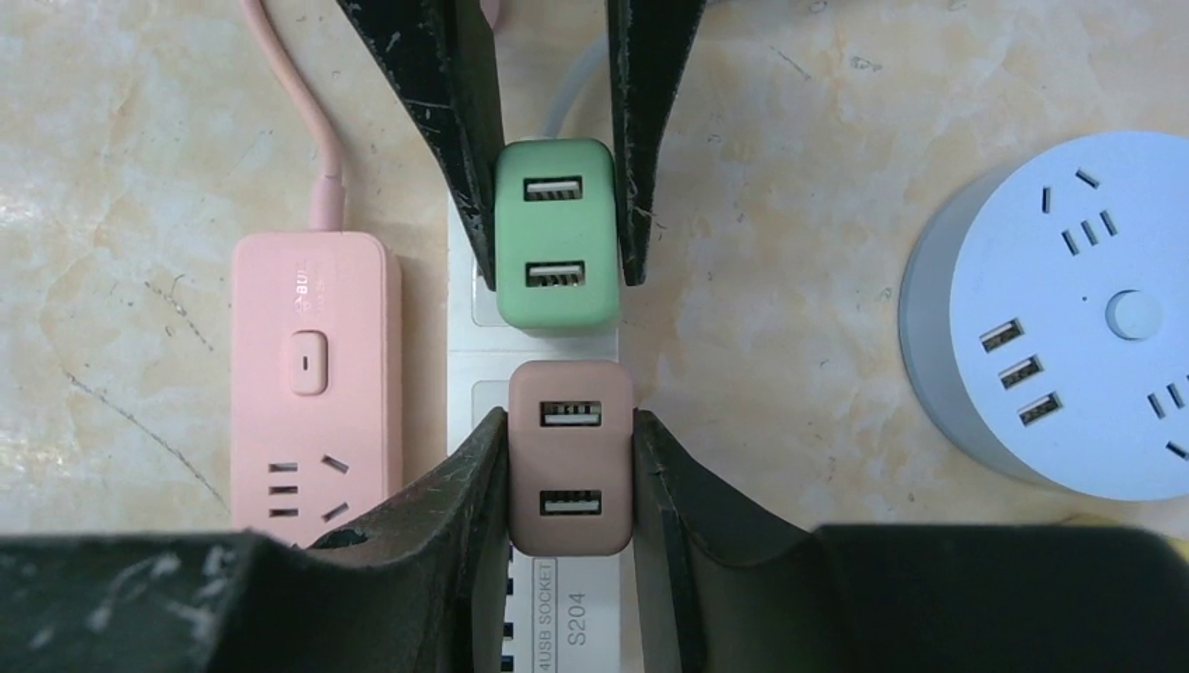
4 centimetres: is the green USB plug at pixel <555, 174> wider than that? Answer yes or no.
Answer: no
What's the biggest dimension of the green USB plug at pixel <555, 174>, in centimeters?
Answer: 4
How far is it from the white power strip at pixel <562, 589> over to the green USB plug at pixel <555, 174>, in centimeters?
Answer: 11
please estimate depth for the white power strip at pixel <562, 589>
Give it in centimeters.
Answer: 17
